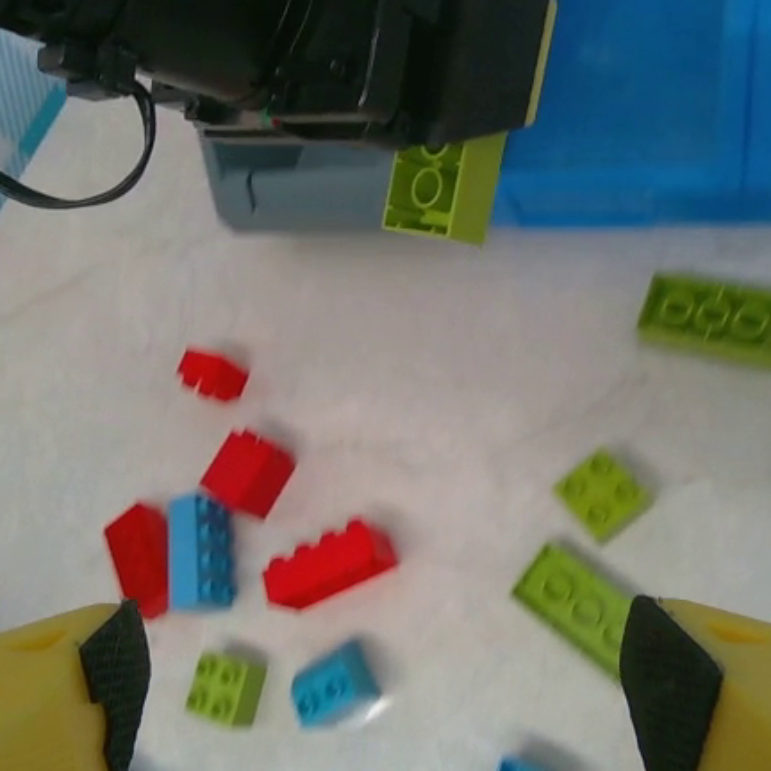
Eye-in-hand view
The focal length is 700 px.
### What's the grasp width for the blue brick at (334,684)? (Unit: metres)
Just about 0.038m.

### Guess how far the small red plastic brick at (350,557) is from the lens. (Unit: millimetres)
It's roughly 346mm from the lens.

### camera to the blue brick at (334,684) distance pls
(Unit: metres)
Approximately 0.328m.

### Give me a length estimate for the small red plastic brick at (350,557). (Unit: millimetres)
It's about 69mm long.

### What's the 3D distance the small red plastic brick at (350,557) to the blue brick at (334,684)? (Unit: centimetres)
My estimate is 5.8cm.

